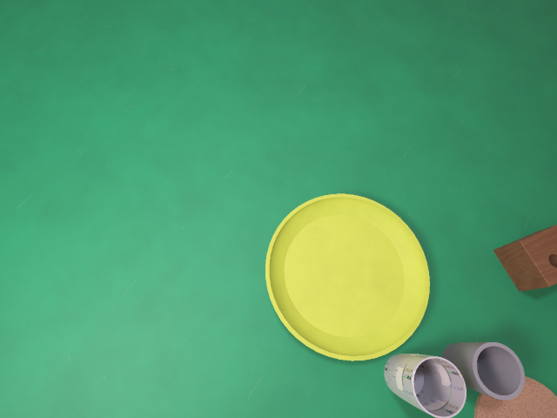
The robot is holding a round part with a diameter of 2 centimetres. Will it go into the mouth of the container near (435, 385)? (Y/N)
Y.
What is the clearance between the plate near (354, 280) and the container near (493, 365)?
4 centimetres.
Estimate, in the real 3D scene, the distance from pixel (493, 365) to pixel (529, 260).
11 centimetres.
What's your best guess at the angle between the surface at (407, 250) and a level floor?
37°.
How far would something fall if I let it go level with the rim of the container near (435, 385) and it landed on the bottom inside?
6 centimetres.
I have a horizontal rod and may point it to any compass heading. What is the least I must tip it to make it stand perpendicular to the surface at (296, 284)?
90°.
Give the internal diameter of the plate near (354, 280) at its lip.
16 centimetres.
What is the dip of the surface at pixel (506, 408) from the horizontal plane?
0°.
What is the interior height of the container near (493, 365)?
5 centimetres.
